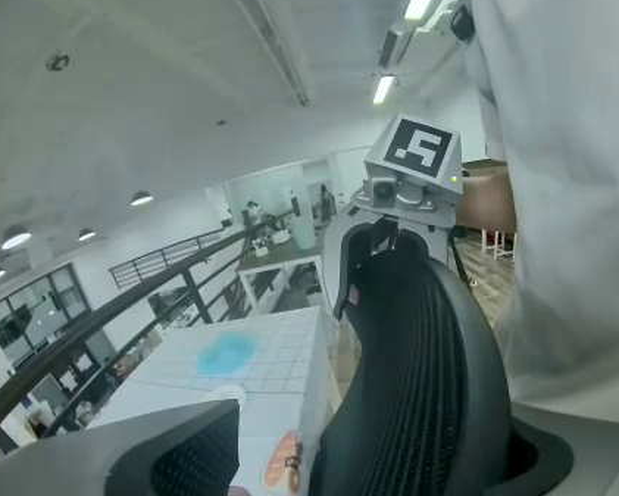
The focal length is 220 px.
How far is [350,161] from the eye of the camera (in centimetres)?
541.9

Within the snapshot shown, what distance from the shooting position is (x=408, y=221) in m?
0.190

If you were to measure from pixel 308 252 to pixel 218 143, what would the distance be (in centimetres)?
487.3

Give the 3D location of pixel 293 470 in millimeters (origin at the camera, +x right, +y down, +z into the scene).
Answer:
(-48, 420, 304)

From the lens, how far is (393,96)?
4.540 metres

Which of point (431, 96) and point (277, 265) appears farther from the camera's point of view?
point (431, 96)

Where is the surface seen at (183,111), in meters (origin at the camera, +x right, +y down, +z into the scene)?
(-2.554, -2.778, 4.043)

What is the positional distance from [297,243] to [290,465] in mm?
1888

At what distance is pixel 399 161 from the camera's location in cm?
17.7

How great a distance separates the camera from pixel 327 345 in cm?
87.2

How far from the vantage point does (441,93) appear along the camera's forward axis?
3.885 m

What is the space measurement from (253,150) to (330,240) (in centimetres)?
602.1

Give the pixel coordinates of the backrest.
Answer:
(410, 409)

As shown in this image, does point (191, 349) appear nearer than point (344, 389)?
Yes

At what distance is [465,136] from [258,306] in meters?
4.684

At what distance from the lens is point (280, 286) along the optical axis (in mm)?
3227

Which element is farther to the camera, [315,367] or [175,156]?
[175,156]

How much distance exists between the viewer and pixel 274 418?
0.430 metres
